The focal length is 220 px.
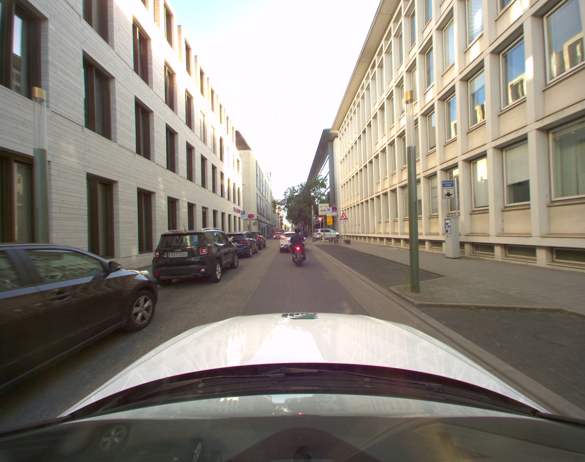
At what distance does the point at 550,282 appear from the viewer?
486cm

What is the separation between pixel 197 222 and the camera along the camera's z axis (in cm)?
1607

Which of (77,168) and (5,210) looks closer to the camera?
(5,210)

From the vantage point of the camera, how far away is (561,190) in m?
6.20

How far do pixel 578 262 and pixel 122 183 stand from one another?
14861 mm

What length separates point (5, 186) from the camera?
555 centimetres

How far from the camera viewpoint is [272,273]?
26.0ft

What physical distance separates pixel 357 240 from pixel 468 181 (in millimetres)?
14939

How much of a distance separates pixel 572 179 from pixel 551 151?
3.00 ft

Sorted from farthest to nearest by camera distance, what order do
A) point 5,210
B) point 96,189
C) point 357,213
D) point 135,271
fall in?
point 357,213 → point 96,189 → point 5,210 → point 135,271

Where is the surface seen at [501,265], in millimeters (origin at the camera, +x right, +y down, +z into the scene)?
(6378, 1104, 6811)

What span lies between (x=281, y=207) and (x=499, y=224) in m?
45.5

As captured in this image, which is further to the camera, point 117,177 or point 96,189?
point 117,177

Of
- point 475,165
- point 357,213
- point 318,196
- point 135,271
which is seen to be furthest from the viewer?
point 318,196

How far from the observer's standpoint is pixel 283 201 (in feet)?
152

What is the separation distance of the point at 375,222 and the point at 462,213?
9064 millimetres

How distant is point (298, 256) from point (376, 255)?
4775mm

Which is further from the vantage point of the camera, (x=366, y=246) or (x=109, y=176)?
(x=366, y=246)

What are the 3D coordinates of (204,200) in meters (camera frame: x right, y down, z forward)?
(-7.36, -2.27, 17.44)

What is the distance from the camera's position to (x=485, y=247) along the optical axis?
8.25 m

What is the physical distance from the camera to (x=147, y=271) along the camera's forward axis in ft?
13.1

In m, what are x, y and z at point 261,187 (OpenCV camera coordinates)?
(-8.52, -10.13, 52.70)

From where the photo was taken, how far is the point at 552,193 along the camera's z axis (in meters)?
6.11
